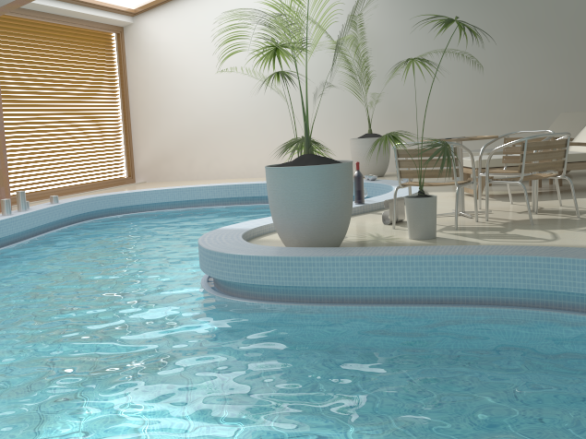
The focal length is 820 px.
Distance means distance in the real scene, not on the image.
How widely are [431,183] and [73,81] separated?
8931 millimetres

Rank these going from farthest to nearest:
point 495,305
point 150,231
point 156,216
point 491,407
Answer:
point 156,216 > point 150,231 > point 495,305 > point 491,407

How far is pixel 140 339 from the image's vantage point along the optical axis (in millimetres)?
4787

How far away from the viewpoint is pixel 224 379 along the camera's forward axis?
395 centimetres

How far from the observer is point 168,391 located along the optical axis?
12.5 ft

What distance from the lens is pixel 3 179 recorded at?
11068mm

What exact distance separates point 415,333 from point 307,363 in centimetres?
78

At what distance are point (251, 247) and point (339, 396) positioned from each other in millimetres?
2394

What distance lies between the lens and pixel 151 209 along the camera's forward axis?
41.3ft

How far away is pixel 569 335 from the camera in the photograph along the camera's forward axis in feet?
14.6

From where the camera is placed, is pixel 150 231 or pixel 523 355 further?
pixel 150 231

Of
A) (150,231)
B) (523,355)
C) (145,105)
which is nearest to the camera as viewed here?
(523,355)

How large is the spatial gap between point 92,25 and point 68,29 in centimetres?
50

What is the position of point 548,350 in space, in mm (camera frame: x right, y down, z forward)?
(1274, 652, 4188)

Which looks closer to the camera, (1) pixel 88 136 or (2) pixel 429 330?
(2) pixel 429 330

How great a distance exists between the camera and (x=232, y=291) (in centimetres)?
593

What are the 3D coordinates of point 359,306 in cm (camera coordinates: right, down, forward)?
(43, 56, 535)

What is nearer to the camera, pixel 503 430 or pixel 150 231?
pixel 503 430

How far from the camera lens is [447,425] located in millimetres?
3242

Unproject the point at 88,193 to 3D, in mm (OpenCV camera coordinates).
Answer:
(-3479, -446, 13715)

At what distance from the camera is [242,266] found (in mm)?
5652

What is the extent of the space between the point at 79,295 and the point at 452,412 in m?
3.65

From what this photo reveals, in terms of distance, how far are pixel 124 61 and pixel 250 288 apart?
35.3 ft
